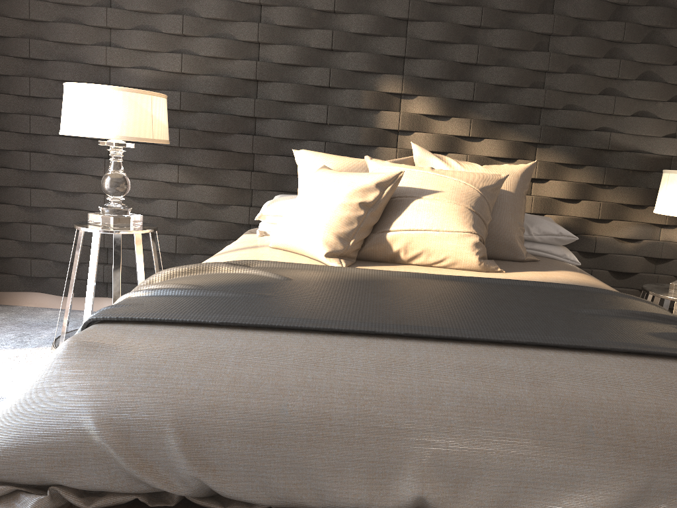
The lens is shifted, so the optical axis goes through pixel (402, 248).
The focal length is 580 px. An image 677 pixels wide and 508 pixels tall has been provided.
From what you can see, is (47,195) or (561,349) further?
(47,195)

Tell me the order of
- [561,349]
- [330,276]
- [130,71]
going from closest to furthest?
[561,349] → [330,276] → [130,71]

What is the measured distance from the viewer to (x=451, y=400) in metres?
1.26

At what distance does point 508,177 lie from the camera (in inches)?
107

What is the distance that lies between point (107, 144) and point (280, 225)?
39.6 inches

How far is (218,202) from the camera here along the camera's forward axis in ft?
10.7

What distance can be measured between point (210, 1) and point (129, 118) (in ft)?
3.11

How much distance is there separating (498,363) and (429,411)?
22 cm

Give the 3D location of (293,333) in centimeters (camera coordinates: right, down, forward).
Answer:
(-27, 21, 143)

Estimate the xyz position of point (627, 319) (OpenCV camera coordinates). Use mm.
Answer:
(664, 211, 1714)

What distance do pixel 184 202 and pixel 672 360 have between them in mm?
2663

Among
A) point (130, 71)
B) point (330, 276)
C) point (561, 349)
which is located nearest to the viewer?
point (561, 349)

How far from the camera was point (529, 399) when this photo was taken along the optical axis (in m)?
1.28

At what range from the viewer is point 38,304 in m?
3.40

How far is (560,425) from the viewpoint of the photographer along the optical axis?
49.3 inches

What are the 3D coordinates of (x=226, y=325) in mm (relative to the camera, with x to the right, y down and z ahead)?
(-430, 188, 1421)

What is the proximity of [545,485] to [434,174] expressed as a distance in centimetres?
147

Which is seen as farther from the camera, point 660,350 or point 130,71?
point 130,71

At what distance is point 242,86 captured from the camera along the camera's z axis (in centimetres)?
320

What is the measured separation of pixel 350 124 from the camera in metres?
3.25

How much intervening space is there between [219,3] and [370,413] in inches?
105

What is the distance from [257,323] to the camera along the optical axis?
142cm

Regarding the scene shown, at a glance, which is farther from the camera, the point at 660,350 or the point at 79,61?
the point at 79,61
